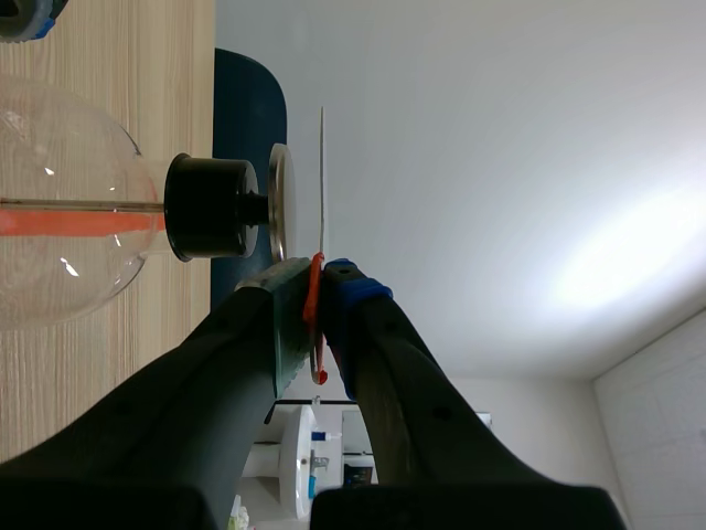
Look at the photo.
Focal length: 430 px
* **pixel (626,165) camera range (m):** 1.140
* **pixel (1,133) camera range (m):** 0.128
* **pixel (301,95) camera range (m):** 0.990
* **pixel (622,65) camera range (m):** 0.914
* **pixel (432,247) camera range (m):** 1.468
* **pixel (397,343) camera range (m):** 0.085
